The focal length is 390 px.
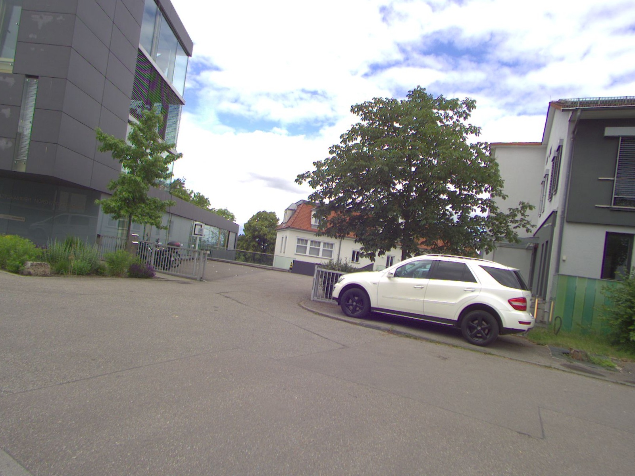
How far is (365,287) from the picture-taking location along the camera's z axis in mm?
9666

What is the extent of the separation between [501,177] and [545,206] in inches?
476

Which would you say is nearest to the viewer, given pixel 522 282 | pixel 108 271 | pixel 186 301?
pixel 522 282

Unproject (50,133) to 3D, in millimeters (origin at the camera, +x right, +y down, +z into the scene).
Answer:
(-8968, -3395, 12987)

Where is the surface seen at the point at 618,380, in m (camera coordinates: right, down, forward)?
(5.28, 2.42, 6.97)

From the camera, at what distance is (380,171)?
11545 millimetres

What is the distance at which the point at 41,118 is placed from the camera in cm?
1304

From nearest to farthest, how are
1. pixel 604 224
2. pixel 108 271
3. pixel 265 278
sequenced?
pixel 108 271
pixel 604 224
pixel 265 278

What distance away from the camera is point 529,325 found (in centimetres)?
800

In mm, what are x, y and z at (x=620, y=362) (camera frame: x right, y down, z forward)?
(6657, 2640, 8738)

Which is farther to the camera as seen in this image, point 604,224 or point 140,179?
point 604,224

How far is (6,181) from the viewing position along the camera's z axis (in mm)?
16274

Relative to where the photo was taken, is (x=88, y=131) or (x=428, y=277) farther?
(x=88, y=131)

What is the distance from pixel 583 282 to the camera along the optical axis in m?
12.0

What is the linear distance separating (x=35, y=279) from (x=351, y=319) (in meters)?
7.51

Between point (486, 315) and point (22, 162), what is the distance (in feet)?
49.4

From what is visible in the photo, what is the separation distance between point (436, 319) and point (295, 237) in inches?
1226

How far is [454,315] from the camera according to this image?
28.3 ft

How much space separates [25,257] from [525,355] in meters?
11.8

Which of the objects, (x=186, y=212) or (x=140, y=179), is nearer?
(x=140, y=179)

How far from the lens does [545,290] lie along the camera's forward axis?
1478 cm

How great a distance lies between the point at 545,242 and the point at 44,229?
69.5 feet

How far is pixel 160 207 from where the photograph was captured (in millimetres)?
12809
